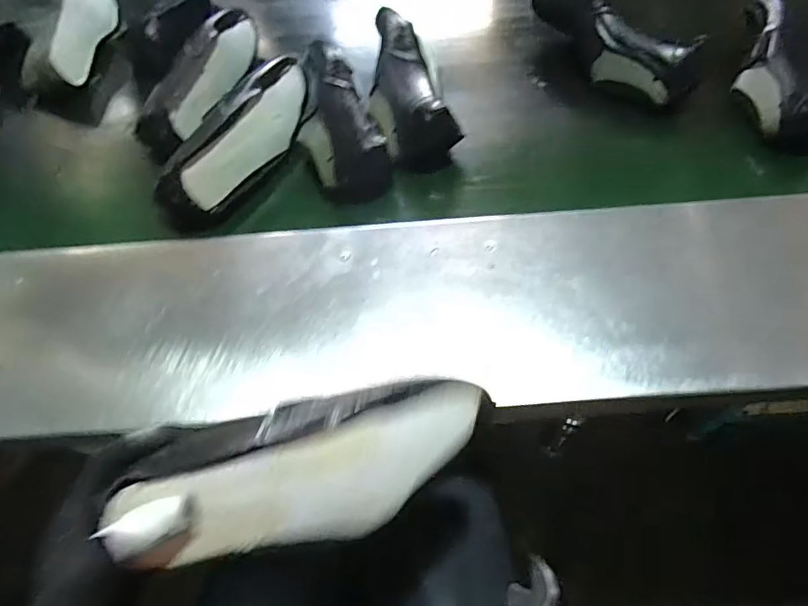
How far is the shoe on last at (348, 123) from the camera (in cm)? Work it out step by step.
Opposite edges: (306, 49), (377, 197)
Actual size ≈ 21.4 cm
Size in pixels = sqrt((377 - 306)^2 + (197 - 49)^2) = 164 px
Focal length ≈ 520 px
Distance from the camera = focal length * actual size / size in pixels = 520 * 21.4 / 164 = 67.9 cm
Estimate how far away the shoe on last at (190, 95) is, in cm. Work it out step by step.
Opposite edges: (252, 19), (141, 141)
Actual size ≈ 24.1 cm
Size in pixels = sqrt((252 - 141)^2 + (141 - 19)^2) = 165 px
Distance from the camera = focal length * actual size / size in pixels = 520 * 24.1 / 165 = 76.0 cm
